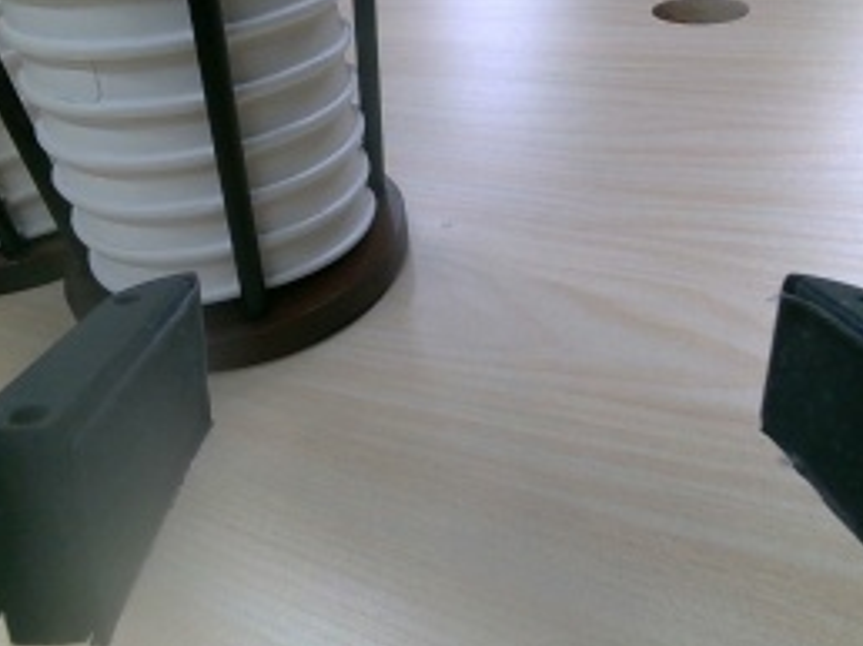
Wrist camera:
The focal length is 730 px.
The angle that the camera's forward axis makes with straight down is 50 degrees.
